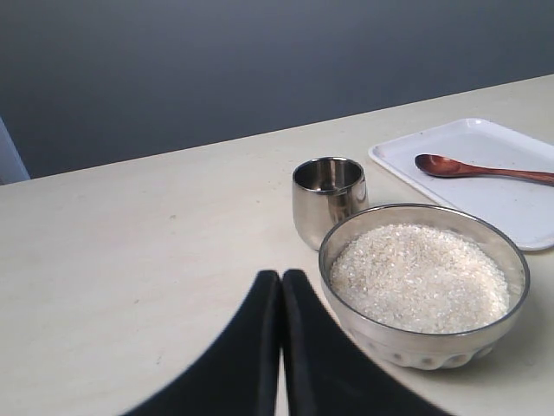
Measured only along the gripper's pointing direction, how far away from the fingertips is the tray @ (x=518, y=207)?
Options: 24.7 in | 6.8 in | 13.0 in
13.0 in
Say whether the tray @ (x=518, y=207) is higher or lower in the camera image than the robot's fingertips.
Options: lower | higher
higher
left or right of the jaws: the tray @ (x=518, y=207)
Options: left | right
right
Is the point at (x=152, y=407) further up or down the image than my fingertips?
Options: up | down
down
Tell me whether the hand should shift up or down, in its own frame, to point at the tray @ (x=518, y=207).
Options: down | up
down
